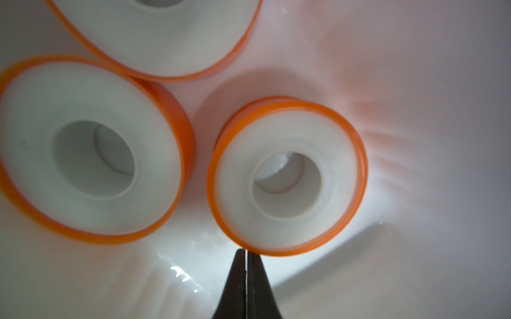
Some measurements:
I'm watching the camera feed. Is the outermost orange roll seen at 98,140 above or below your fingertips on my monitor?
above

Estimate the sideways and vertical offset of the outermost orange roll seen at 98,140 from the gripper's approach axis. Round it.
left: 7 centimeters, up: 6 centimeters

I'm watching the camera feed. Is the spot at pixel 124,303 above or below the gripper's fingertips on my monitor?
below

